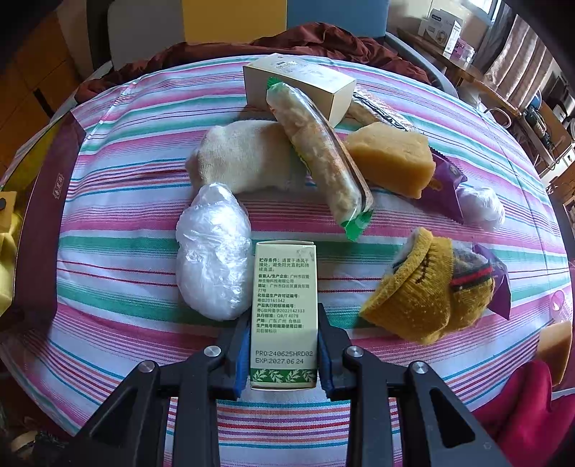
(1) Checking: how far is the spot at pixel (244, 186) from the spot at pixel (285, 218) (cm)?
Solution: That's roughly 3.6 cm.
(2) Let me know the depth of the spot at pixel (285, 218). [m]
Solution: The camera is 0.149 m from the spot at pixel (285, 218).
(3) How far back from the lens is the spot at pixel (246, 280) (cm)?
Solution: It's roughly 10.6 cm from the lens.
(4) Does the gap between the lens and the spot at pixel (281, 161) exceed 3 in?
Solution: Yes.
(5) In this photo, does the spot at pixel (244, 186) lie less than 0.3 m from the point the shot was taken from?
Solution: Yes.
